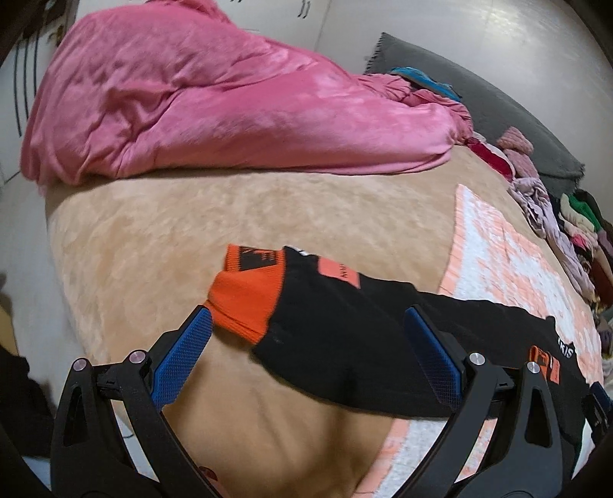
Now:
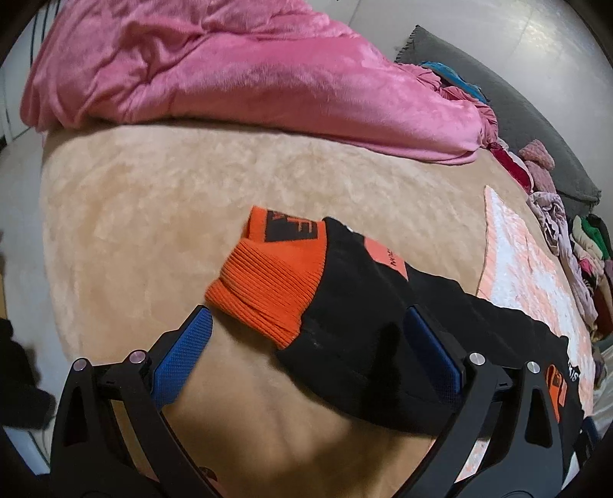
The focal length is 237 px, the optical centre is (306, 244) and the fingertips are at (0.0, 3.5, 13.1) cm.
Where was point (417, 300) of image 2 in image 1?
[368, 303]
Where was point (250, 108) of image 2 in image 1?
[222, 155]
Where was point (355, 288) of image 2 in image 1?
[307, 298]
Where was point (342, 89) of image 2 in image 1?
[299, 126]
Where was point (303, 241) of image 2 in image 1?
[266, 267]
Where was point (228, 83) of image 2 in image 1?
[201, 137]
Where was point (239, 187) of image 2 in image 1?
[219, 228]
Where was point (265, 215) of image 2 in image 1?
[238, 250]
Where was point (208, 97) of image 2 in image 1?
[186, 150]
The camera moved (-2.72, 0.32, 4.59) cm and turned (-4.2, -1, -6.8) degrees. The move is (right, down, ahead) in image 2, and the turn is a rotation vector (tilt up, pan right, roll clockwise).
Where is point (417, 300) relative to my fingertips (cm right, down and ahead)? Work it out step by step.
Match in image 1: (368, 303)
Lens distortion: too large to triangulate
Depth by eye ≈ 14.8 cm
Right of the camera ≈ 7.7 cm
Down from the camera ≈ 3.9 cm
From the fingertips = (right, down, depth) - fingertips = (7.7, 3.9, 14.8) - (0.0, 3.5, 13.1) = (7.7, 0.4, 1.7) cm
Is that point where the fingertips would close? no
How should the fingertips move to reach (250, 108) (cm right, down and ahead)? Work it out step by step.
Match in image 1: (222, 155)
Lens distortion: too large to triangulate
Depth by eye ≈ 23.0 cm
Right of the camera ≈ -6.3 cm
Down from the camera ≈ -15.3 cm
From the fingertips = (right, down, depth) - fingertips = (-6.3, -15.3, 23.0) - (0.0, 3.5, 13.1) = (-6.3, -18.8, 9.9) cm
Is that point where the fingertips would close? no
